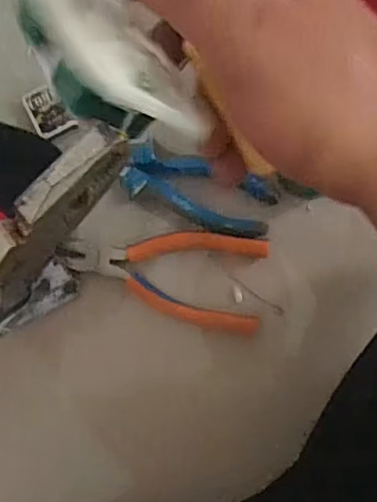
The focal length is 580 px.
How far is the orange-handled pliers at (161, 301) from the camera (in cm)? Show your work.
Edges: (60, 253), (259, 327)
Physical span across the line of sight: about 17.3 cm
Span in pixels = sqrt((259 - 60)^2 + (327 - 253)^2) = 212 px
Depth = focal length * physical span / span in pixels = 580 * 17.3 / 212 = 47.3 cm
